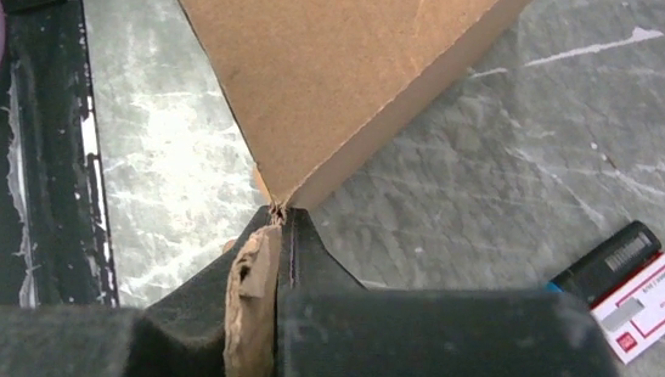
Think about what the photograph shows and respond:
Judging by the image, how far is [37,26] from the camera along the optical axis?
0.419m

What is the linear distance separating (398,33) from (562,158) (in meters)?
0.309

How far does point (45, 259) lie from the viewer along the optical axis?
0.395m

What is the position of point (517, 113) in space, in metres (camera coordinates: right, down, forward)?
(0.134, -0.055, 0.386)

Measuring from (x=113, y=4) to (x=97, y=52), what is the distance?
1.71 inches

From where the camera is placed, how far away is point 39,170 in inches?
15.89

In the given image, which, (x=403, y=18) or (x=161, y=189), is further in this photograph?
(x=161, y=189)

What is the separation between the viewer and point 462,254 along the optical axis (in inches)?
14.90

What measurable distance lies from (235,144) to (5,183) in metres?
0.187

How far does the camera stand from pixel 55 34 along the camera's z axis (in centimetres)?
41.7

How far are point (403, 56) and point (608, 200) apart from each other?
320mm

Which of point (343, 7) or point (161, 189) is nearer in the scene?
point (343, 7)

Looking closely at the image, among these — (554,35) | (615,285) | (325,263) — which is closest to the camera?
(325,263)

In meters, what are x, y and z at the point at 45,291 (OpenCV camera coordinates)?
(-0.217, 0.078, 0.392)

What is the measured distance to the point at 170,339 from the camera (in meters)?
0.042

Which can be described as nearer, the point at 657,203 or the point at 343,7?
the point at 343,7

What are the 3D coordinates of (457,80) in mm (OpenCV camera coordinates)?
(92, -80, 392)

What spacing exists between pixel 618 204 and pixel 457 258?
0.117m

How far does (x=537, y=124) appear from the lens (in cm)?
38.5

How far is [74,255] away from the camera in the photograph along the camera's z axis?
395mm

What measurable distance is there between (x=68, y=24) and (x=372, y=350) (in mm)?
468

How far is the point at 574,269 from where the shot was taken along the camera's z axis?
1.193 ft

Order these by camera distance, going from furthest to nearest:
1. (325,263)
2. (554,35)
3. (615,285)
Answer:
(554,35) → (615,285) → (325,263)
